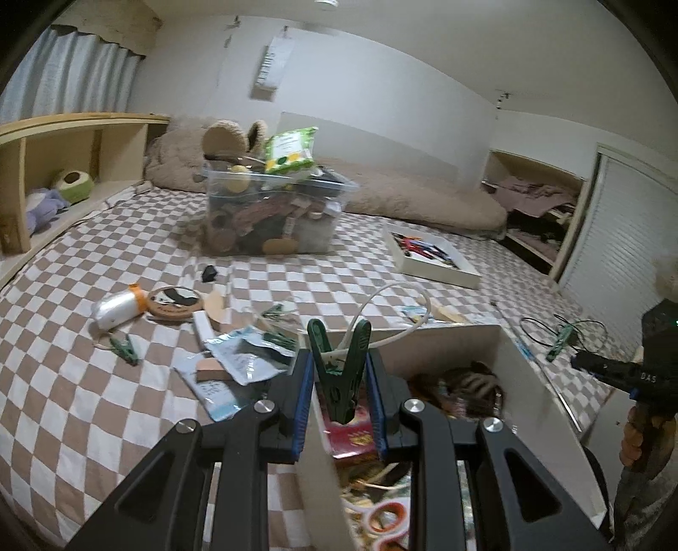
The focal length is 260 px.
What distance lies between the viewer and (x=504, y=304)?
68.4 cm

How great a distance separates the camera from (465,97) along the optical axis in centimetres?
120.3

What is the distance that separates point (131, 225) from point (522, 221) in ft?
6.459

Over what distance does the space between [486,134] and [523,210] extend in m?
0.650

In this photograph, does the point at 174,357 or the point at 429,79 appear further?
the point at 429,79

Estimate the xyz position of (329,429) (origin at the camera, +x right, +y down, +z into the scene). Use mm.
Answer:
(-6, 115, 196)

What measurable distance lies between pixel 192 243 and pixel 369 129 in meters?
1.171

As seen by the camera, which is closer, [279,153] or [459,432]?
[459,432]

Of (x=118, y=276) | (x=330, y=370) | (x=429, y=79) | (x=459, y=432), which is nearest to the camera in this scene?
(x=459, y=432)

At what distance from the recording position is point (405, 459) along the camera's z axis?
0.220 ft

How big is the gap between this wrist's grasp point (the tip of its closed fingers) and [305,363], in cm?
2.8

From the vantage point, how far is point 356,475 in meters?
0.184

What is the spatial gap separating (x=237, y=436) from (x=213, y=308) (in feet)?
1.140

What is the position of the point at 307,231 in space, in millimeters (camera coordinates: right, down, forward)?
(-74, -149, 643)

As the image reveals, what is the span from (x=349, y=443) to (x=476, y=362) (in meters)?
0.194

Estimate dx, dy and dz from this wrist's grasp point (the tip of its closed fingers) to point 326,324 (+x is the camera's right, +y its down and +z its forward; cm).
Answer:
(-1.7, 2.2, 30.4)

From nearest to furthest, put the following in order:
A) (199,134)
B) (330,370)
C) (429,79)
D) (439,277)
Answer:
1. (330,370)
2. (439,277)
3. (199,134)
4. (429,79)

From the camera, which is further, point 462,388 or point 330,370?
point 462,388

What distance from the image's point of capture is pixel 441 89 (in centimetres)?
115.7

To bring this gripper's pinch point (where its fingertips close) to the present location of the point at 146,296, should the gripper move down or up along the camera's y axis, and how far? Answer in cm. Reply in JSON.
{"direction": "up", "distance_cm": 2.5}

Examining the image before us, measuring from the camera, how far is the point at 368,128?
1.240 metres

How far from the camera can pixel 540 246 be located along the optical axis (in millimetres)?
1196

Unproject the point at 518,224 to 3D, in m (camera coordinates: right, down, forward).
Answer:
(1.199, -0.433, 1.368)

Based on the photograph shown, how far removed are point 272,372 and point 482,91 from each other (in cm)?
193.6

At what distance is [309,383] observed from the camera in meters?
0.100

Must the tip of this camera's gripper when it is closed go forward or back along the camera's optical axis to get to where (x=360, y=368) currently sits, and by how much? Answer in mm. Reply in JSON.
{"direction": "back", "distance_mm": 20}

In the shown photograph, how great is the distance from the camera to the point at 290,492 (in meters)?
0.180
